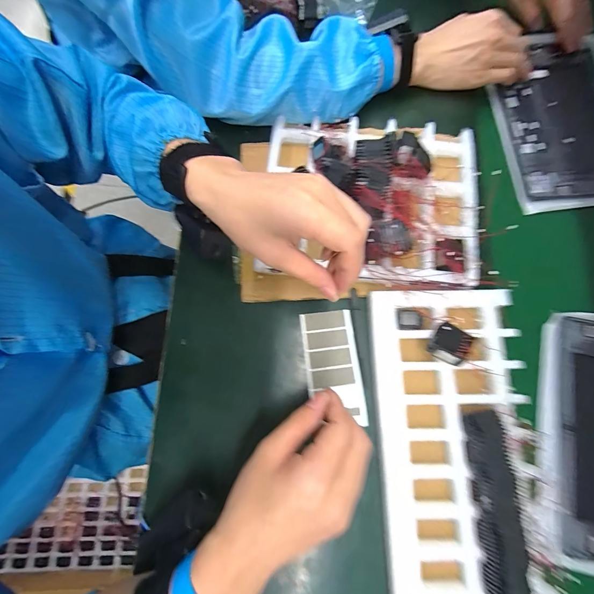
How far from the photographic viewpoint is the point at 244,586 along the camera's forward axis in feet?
0.687

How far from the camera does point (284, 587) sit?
29.9cm

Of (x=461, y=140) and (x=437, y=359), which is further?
(x=461, y=140)

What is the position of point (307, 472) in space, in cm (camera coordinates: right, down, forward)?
(0.7, 12.1, 20.8)

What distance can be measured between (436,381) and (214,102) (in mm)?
409

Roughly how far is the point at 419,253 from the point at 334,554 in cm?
32.6

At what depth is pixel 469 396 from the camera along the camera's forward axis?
32.0 centimetres

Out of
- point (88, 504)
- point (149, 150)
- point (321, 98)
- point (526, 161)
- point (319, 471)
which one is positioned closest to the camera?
point (319, 471)

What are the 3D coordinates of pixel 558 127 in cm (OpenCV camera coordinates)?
(36.9, -24.0, 42.5)

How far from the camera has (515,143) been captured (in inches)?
16.56

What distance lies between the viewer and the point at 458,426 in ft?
1.022

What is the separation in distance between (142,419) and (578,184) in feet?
2.255

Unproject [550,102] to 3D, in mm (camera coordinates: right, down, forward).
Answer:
(364, -279, 433)

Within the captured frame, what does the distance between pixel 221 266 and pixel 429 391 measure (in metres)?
0.273

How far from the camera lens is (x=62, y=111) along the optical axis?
25.0 centimetres

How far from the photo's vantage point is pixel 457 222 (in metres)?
0.343

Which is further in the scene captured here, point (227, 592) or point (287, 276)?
point (287, 276)

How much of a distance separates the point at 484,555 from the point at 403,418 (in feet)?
0.451

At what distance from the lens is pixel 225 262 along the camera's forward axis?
357mm

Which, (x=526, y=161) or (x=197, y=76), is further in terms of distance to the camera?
(x=526, y=161)

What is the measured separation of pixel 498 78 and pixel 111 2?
466 mm

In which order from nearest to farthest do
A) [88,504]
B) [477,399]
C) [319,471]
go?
[319,471] → [477,399] → [88,504]

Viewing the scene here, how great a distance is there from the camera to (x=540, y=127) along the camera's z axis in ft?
1.404
